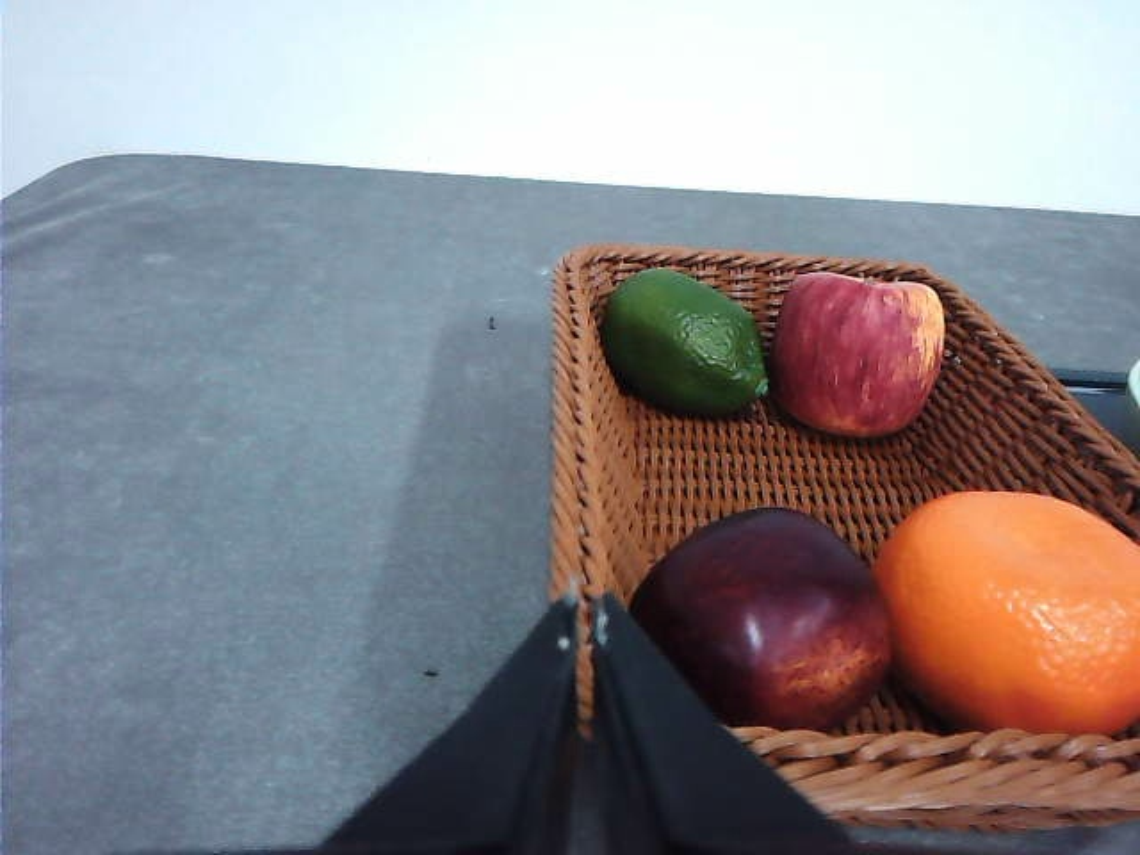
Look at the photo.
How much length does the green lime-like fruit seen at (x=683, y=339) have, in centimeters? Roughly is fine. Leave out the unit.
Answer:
8
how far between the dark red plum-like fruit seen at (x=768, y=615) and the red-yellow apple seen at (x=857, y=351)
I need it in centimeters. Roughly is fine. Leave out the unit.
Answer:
17
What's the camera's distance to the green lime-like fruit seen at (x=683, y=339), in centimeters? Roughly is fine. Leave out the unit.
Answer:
35
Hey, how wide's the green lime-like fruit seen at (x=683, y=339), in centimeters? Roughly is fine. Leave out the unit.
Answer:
6
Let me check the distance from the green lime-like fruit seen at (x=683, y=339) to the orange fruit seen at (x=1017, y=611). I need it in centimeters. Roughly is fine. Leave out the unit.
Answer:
18
